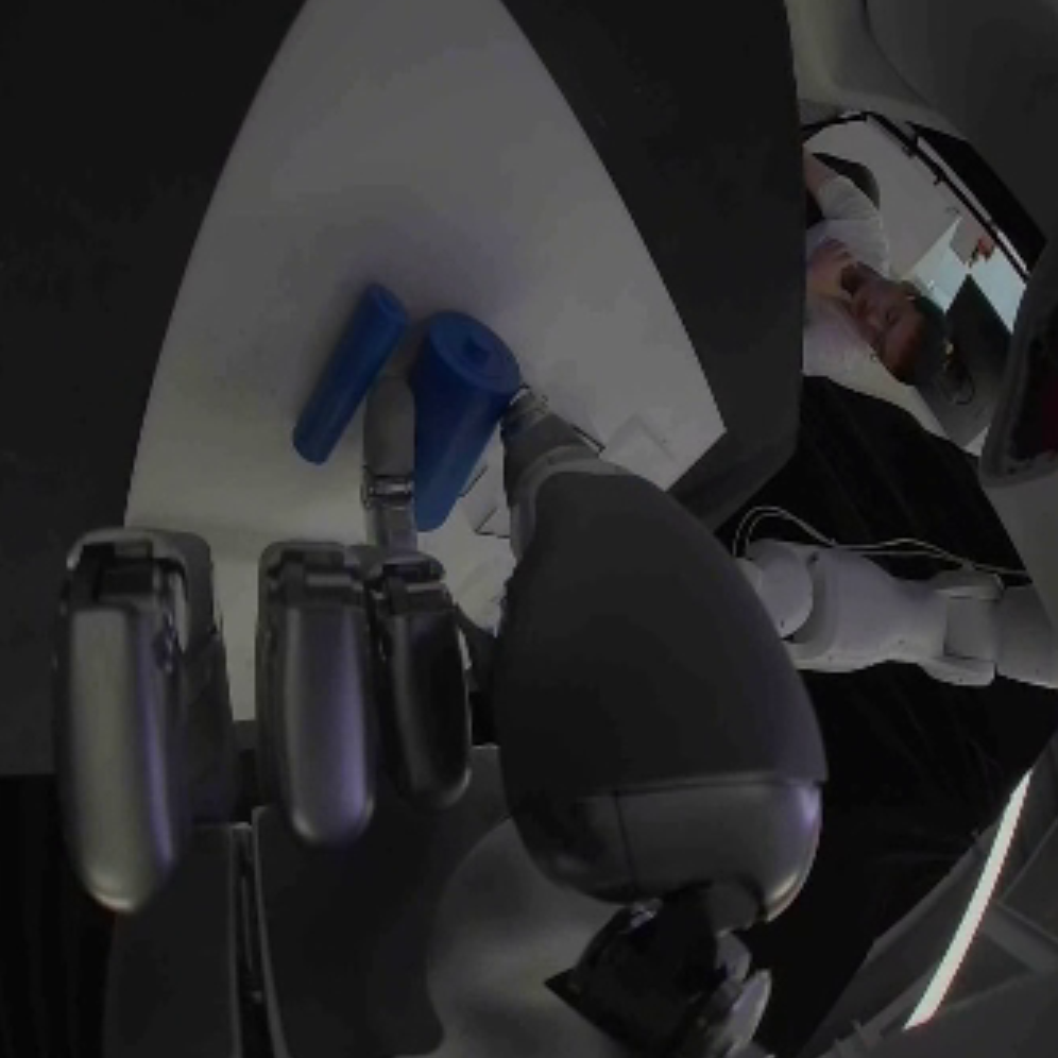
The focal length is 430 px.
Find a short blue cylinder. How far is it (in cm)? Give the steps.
Location: (377, 320)
Edge pixels: (308, 461), (391, 295)
Apparent size = √((391 − 308)² + (461 − 295)²) = 186 px
True size ≈ 5.1 cm
Depth = focal length × true size / apparent size = 430 × 5.1 / 186 = 11.8 cm
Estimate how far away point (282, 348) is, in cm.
11.8
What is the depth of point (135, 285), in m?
0.083
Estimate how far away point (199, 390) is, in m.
0.112
